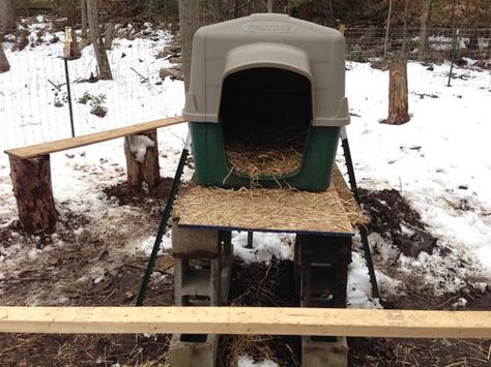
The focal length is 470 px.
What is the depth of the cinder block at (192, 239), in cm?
232.0
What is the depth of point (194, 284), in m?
2.506
